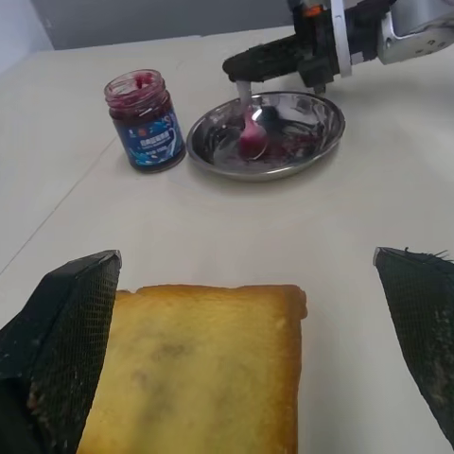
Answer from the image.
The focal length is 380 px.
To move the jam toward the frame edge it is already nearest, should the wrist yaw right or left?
right
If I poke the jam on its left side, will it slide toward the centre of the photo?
yes
